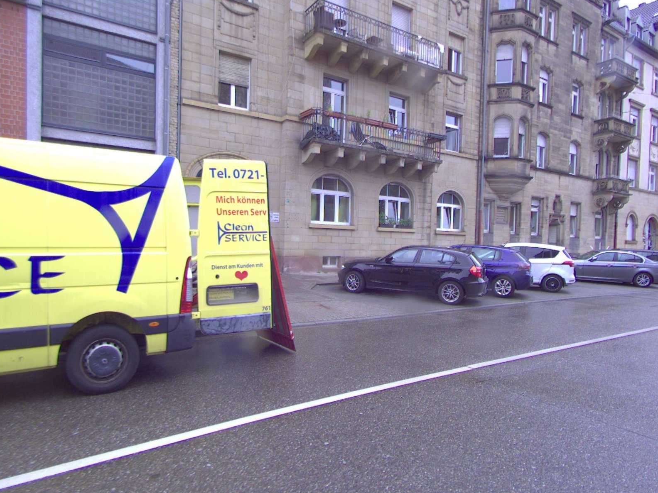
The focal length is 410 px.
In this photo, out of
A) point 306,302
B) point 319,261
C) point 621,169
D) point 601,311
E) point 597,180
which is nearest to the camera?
point 306,302

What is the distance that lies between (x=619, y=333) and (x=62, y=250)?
28.3 ft

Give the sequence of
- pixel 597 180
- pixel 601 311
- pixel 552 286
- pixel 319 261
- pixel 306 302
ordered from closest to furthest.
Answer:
pixel 306 302 → pixel 601 311 → pixel 552 286 → pixel 319 261 → pixel 597 180

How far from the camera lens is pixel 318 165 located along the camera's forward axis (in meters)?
15.5

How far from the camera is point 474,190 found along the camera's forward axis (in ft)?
70.2

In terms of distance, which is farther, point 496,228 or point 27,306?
point 496,228

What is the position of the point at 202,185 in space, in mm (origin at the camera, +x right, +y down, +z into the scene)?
(-1454, -673, 4606)

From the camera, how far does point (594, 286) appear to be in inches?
618

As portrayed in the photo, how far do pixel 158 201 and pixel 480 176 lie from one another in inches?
786

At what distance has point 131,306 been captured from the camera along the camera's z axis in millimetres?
4087

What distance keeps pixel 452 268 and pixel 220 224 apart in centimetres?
750

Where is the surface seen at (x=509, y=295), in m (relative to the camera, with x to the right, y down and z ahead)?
(5.34, 1.39, 12.45)

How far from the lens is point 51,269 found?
3.70 meters

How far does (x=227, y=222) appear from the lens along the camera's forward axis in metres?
4.75

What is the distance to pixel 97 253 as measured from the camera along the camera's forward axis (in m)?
3.94

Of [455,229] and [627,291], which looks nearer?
[627,291]

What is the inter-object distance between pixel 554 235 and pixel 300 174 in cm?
1880

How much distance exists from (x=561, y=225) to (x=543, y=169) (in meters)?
3.86

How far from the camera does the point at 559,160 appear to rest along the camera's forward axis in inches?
1016

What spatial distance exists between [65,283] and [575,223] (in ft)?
97.9

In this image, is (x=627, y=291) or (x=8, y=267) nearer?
(x=8, y=267)

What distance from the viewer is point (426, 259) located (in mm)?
12077

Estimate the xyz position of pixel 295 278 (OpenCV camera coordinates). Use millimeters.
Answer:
(-1101, 988, 13129)
